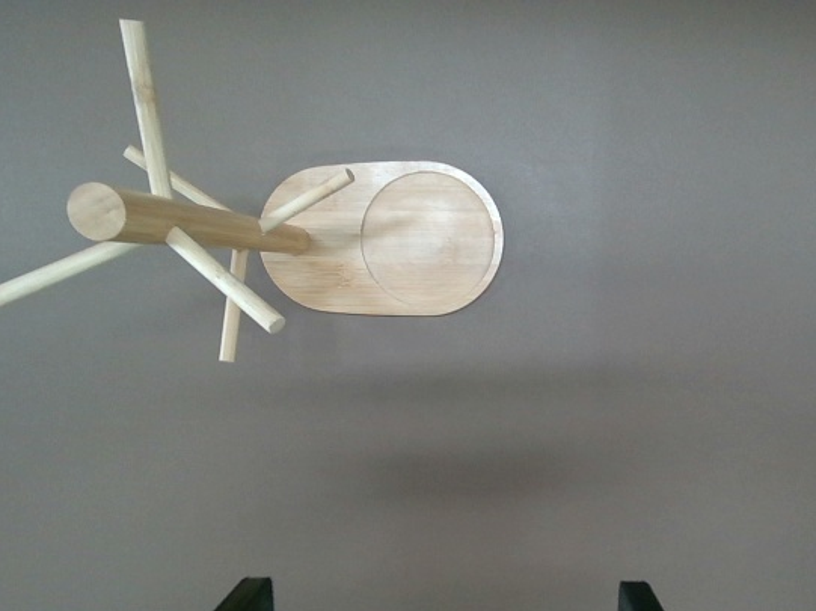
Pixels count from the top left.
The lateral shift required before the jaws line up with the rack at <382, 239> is 8.4 cm left.
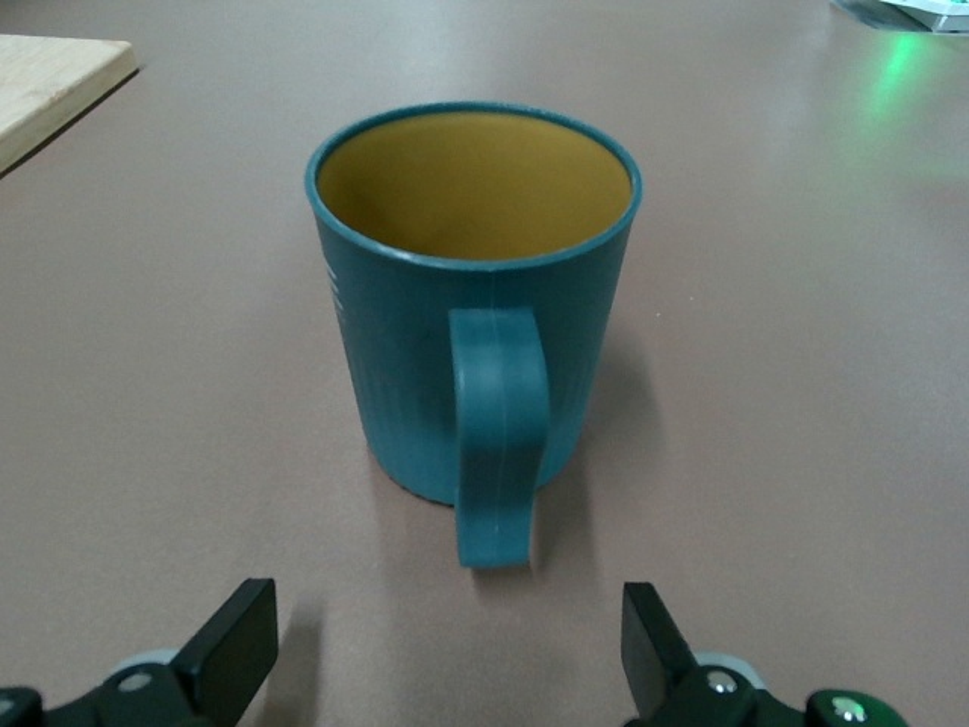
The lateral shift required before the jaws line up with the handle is 1.3 cm right.
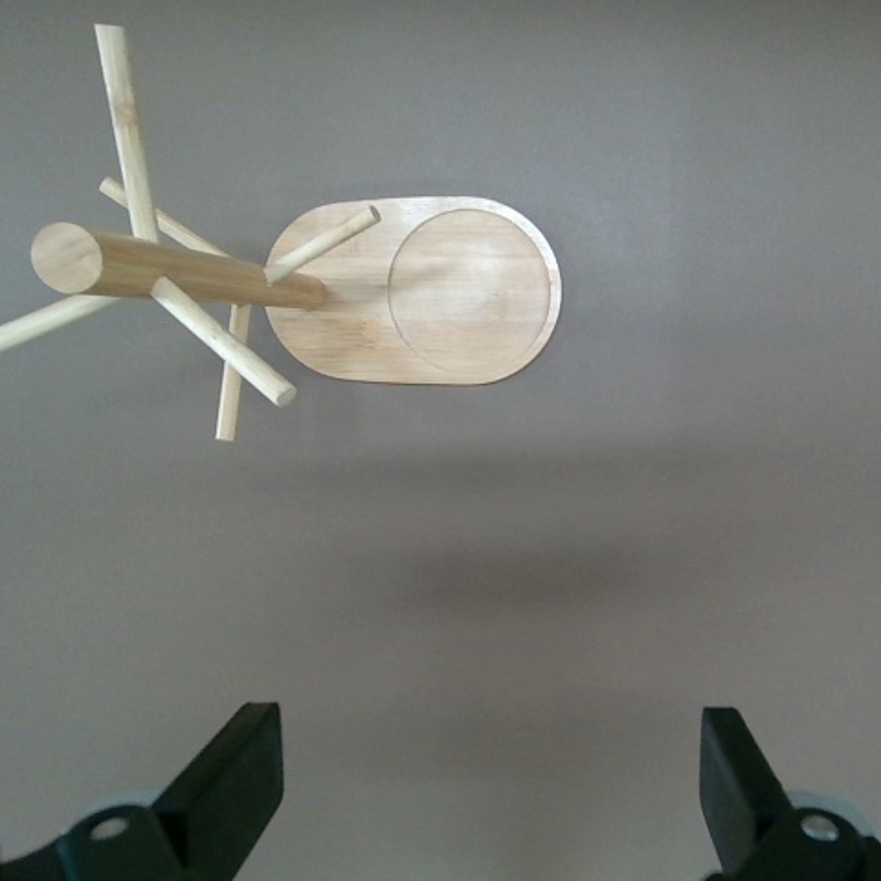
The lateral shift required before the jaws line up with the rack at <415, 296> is 8.3 cm left.
